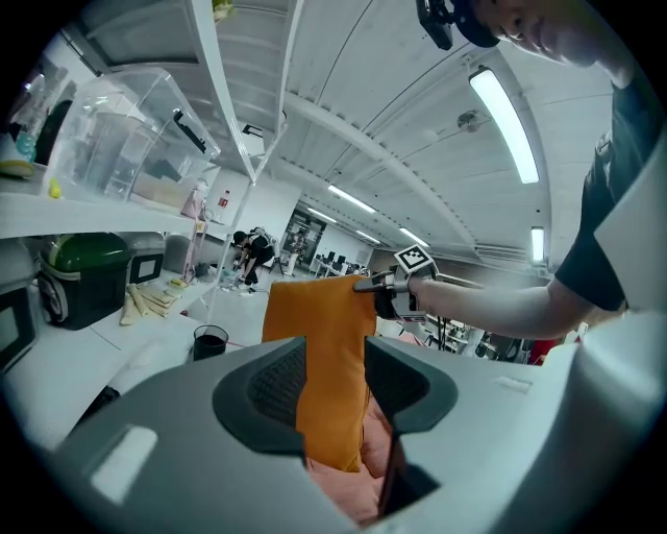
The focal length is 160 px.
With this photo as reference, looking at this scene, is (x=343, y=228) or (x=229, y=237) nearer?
(x=229, y=237)

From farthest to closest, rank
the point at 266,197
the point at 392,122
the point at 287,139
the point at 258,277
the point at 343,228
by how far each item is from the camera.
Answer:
the point at 343,228 → the point at 266,197 → the point at 258,277 → the point at 287,139 → the point at 392,122

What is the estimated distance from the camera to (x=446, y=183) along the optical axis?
204.7 cm

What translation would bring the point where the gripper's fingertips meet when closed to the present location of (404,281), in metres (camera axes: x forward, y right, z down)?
(0.192, 0.133, -0.018)

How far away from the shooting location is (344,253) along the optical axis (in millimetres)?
5475

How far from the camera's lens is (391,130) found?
1.605 metres

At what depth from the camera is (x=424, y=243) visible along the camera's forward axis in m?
4.185

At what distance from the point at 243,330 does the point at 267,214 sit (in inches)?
147.49

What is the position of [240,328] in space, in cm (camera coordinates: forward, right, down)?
(151.9, -105.4, 71.5)

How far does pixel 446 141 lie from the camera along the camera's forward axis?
1352mm

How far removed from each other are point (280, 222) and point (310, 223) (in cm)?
91.7

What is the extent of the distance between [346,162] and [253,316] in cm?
303.6

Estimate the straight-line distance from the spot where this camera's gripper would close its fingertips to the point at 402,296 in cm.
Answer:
23.2

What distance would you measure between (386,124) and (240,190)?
4.148m

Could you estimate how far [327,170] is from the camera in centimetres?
324.1

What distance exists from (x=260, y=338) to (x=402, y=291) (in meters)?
1.719

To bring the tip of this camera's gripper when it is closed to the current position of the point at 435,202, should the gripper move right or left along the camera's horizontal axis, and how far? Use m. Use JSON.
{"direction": "right", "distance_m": 1.819}

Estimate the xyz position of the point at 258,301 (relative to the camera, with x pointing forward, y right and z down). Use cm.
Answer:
(234.3, -122.4, 61.5)

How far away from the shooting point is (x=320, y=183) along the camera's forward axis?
3.726m

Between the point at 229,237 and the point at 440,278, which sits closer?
the point at 229,237

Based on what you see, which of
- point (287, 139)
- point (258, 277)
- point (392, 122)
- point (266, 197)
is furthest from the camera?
point (266, 197)

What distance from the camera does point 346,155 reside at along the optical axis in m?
2.489

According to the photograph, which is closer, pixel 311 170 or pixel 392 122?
pixel 392 122

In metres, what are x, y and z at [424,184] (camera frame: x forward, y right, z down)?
(2.315, 1.534, -1.369)

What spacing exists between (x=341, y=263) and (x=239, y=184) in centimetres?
392.8

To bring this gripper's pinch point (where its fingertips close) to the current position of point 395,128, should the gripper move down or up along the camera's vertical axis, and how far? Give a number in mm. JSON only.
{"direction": "up", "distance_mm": 1757}

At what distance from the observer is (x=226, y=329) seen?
4.542 ft
